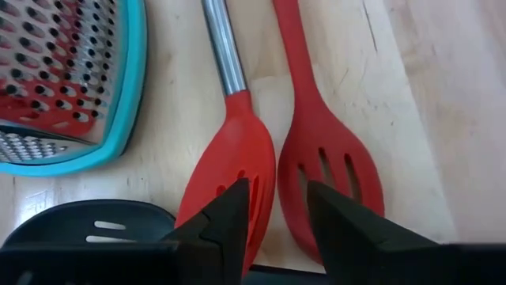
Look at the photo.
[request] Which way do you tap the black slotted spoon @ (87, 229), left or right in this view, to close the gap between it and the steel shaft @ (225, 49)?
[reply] right
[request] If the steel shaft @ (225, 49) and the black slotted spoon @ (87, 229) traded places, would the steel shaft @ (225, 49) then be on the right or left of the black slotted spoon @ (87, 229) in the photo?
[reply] left
